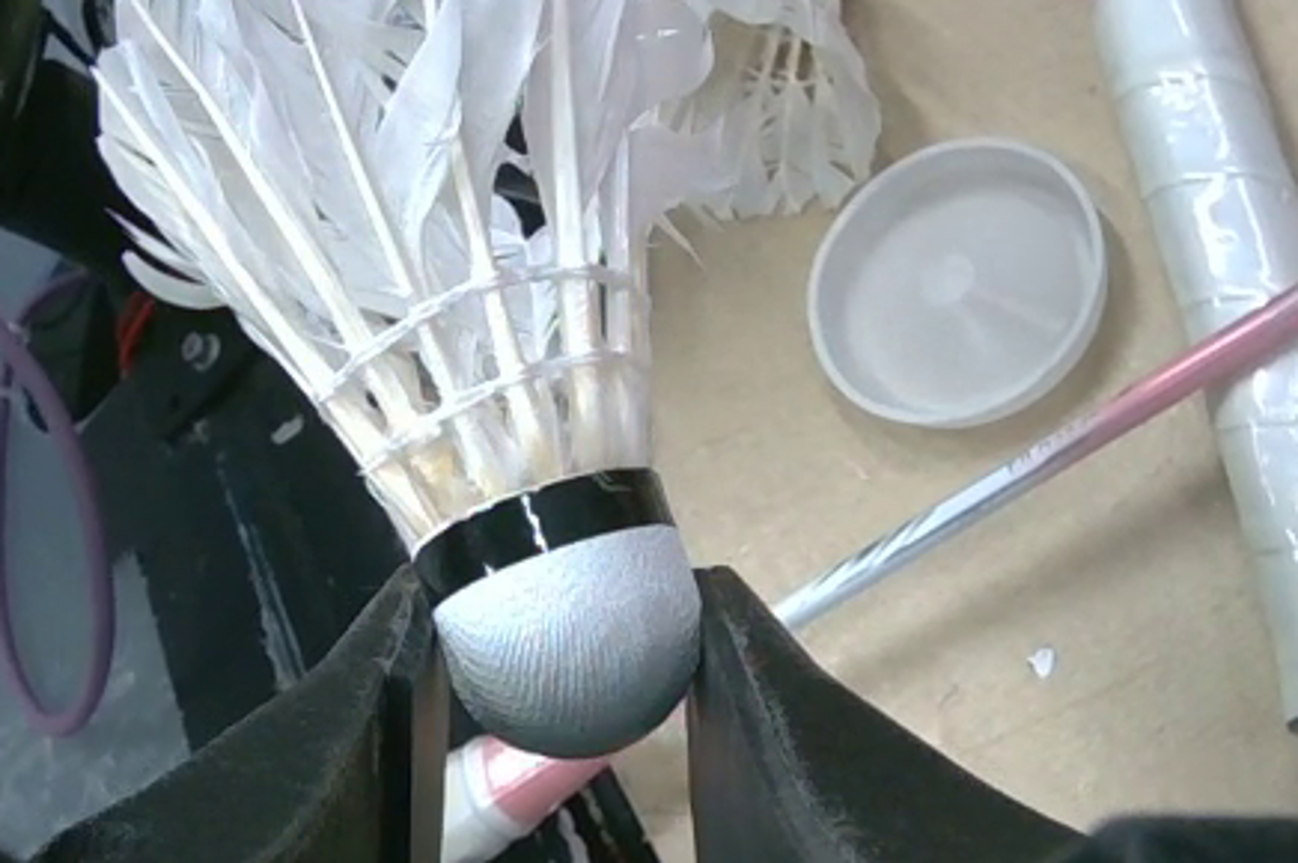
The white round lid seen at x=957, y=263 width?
6.6cm
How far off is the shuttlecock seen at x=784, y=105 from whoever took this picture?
32.6cm
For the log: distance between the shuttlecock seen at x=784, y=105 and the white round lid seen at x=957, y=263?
6.9cm
